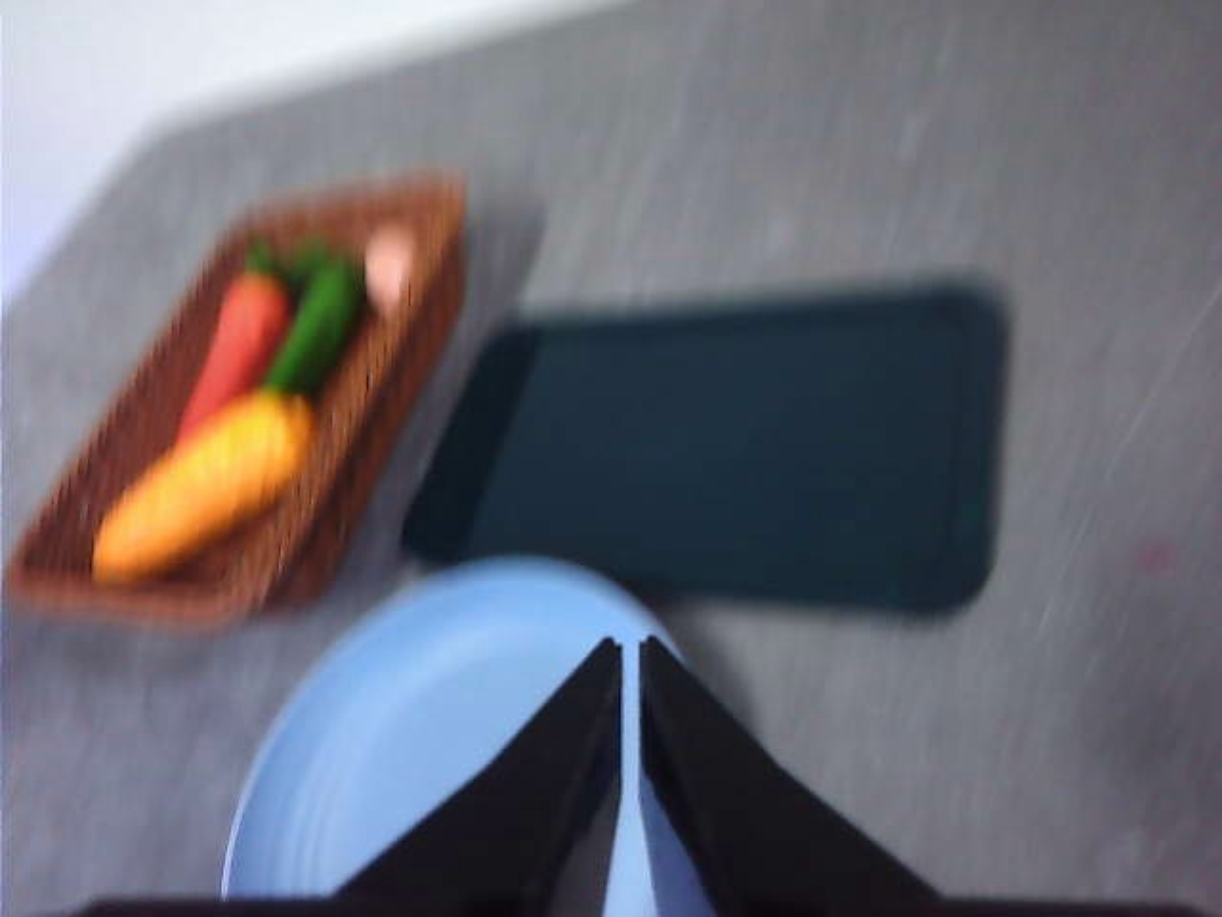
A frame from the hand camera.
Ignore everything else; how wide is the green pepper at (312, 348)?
3.1cm
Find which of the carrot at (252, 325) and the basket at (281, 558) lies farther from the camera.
The carrot
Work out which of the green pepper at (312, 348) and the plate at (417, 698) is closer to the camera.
The plate
